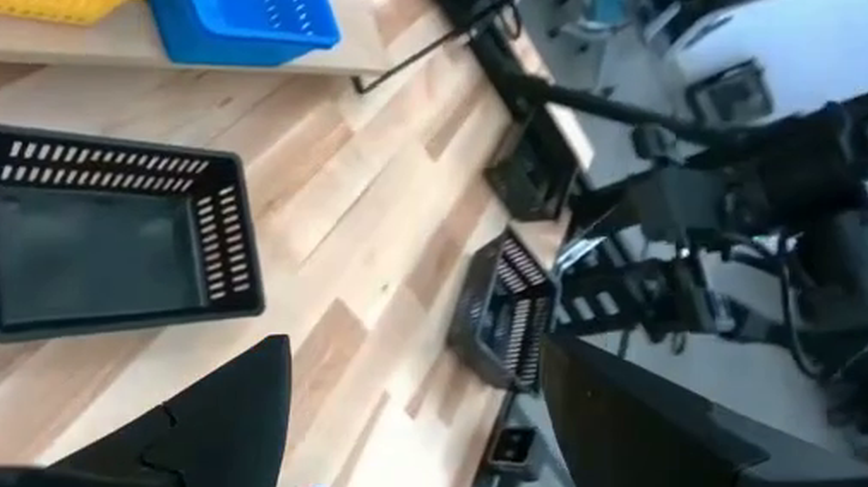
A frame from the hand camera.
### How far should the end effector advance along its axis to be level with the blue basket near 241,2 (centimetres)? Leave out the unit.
36.5

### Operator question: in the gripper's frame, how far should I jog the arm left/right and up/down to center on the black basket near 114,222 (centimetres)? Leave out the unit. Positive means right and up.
(-17.8, -4.5)

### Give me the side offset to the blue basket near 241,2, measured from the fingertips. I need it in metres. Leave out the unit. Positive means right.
-0.106

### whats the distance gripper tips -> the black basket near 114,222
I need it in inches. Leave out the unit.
12.5

